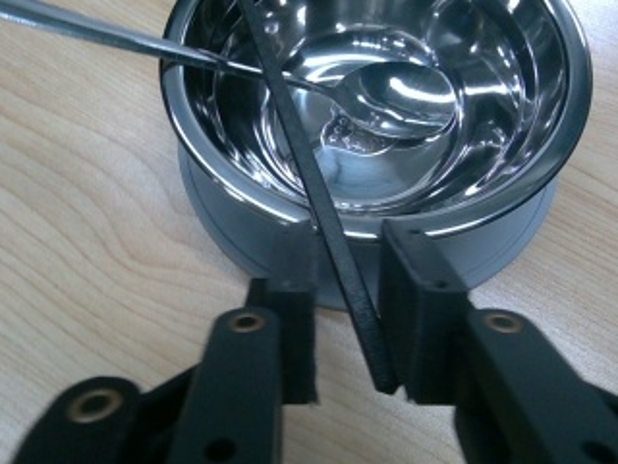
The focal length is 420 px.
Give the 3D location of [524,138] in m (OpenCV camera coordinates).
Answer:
(0.068, -0.030, 0.132)

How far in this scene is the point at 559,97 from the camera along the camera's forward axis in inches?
5.03

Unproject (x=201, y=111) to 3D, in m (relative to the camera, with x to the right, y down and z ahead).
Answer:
(-0.034, -0.038, 0.133)

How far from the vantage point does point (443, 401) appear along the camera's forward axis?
3.05 inches

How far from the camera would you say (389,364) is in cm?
8.7

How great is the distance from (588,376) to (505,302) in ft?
0.116

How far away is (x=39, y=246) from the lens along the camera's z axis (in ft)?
0.543

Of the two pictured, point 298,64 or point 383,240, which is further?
point 298,64

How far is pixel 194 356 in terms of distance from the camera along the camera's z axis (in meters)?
0.149

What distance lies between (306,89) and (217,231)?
69 mm

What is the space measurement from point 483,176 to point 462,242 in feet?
0.099

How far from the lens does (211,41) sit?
148mm

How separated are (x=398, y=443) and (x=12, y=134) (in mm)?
202

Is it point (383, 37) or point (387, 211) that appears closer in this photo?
point (387, 211)

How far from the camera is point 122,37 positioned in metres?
0.122

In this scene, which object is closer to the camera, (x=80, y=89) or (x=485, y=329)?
(x=485, y=329)

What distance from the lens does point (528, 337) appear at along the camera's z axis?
0.066 m

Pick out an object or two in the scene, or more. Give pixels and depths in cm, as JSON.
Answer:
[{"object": "bowl", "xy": [377, 174], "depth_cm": 16.8}]
